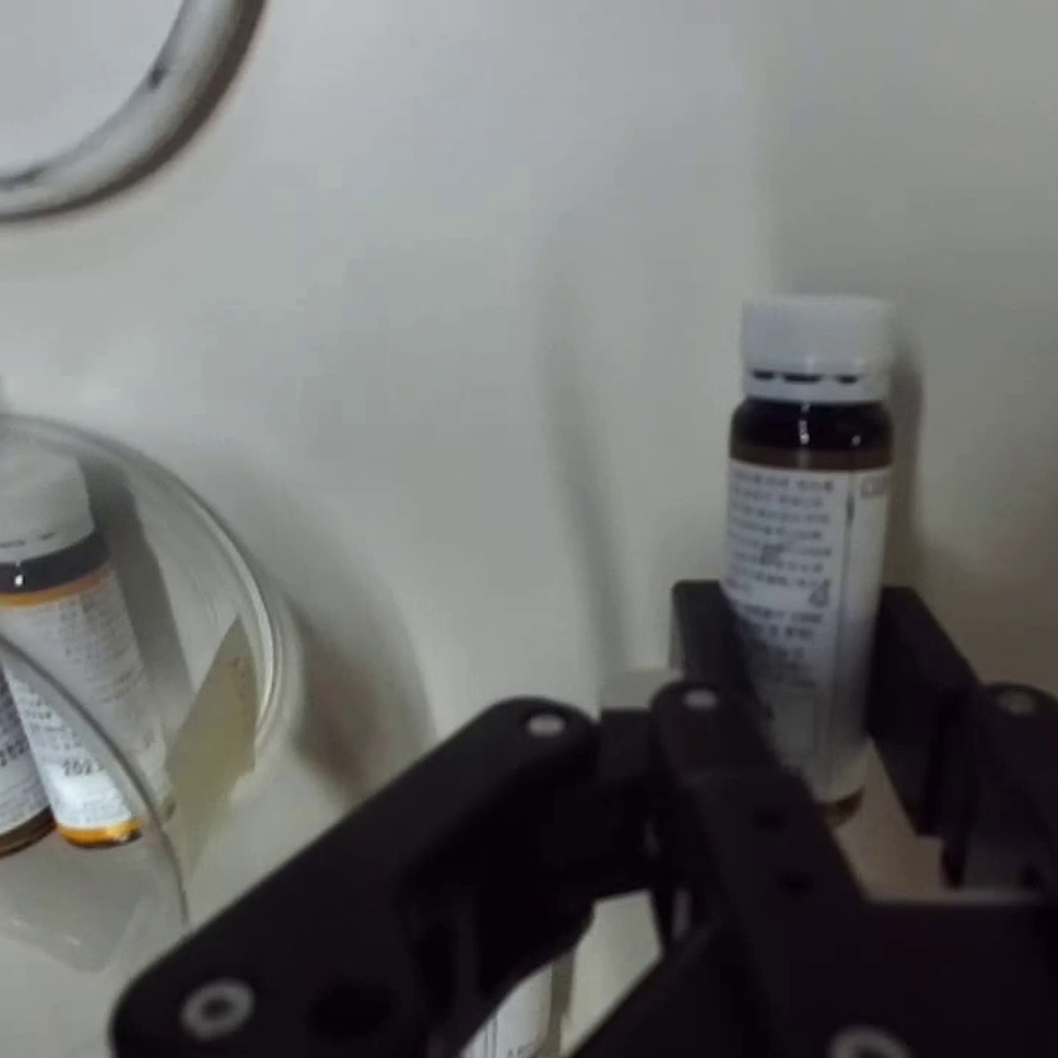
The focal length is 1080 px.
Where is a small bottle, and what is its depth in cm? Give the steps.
Pixel: (813, 431)
Endpoints: (727, 553), (881, 560)
Apparent size = √((881 - 727)² + (560 - 553)²) = 154 px
Real size ≈ 2.2 cm
Depth = focal length × real size / apparent size = 1080 × 2.2 / 154 = 15.4 cm
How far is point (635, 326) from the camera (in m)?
0.20
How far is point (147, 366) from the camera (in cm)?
20.3
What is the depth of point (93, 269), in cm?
19.6
